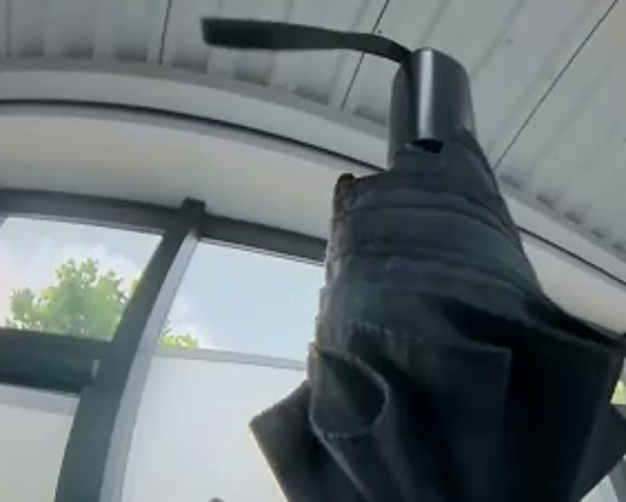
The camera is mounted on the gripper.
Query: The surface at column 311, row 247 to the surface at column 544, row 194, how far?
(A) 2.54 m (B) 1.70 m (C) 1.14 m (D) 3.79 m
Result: (C)
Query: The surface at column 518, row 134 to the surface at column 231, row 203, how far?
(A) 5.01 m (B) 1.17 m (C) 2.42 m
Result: (B)
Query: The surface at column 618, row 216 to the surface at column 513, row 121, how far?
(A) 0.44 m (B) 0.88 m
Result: (B)
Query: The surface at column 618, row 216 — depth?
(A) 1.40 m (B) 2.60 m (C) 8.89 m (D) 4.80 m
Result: (A)
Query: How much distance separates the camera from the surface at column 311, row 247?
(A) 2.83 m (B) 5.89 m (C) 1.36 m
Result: (C)
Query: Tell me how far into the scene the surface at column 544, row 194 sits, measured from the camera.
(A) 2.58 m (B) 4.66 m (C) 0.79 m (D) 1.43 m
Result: (D)
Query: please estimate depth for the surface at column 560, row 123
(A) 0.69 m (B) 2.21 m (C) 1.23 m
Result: (C)
